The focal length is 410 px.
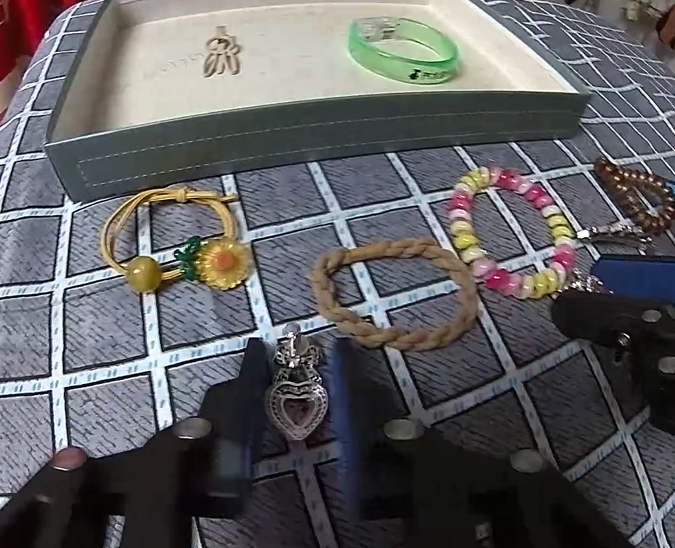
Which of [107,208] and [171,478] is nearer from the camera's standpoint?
[171,478]

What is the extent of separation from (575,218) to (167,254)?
0.634ft

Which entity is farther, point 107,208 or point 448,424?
point 107,208

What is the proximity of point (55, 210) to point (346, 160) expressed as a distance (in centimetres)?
14.0

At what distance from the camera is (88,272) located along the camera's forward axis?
0.141 m

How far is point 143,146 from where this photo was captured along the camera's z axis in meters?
0.146

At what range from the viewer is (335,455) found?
117 millimetres

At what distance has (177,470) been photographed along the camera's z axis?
0.206 ft

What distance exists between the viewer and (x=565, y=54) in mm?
314

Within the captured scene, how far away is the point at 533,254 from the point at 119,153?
18.2 cm

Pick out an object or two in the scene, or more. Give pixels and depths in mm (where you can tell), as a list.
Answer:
- yellow sunflower hair tie (176, 244)
- grey tray (295, 144): 172 mm
- green bangle (403, 58)
- silver heart pendant (297, 400): 122 mm
- braided tan band (395, 297)
- pale hair clip (222, 54): 226 mm

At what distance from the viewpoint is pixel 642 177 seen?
0.193 meters

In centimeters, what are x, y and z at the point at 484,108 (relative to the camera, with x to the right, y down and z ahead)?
(7.5, -8.0, 18.3)

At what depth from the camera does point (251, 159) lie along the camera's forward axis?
17.1 centimetres

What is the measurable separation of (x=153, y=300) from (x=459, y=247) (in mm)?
119

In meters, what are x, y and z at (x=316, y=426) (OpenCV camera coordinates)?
(-0.006, 0.047, 0.120)

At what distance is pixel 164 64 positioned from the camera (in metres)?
0.220

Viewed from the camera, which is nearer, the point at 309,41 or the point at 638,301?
the point at 638,301
